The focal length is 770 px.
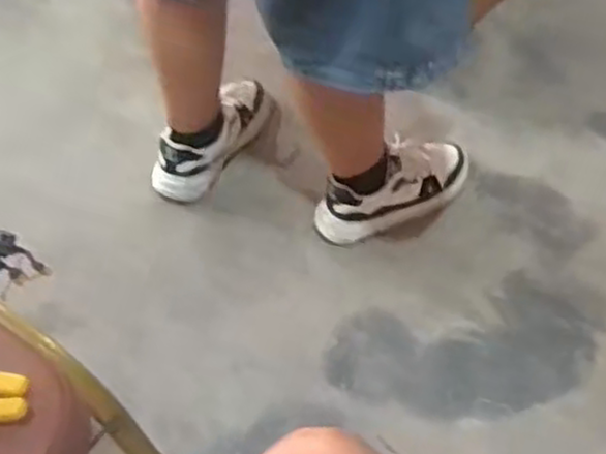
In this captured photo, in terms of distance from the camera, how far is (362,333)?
1132mm

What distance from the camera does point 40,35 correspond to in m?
1.59

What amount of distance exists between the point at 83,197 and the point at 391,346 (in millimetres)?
542

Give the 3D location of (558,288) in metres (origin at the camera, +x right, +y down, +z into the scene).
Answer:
(0.403, 0.096, 1.169)

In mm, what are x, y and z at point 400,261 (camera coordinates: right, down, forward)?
(160, 57, 1232)

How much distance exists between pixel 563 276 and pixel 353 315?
33.7 cm

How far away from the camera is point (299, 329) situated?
1212mm

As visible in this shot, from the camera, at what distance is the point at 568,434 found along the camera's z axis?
39.34 inches

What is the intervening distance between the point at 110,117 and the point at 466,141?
597 mm

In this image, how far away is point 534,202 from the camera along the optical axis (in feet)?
4.14

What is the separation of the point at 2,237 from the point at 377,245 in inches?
21.38

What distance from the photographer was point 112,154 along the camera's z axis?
131.0 cm

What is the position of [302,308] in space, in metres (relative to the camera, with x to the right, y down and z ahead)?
(0.002, 0.131, 1.215)

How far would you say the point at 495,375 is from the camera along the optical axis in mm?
1056

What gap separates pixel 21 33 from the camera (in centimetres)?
159.8

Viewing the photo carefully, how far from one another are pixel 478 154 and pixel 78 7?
837mm

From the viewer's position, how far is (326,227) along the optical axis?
4.040 ft
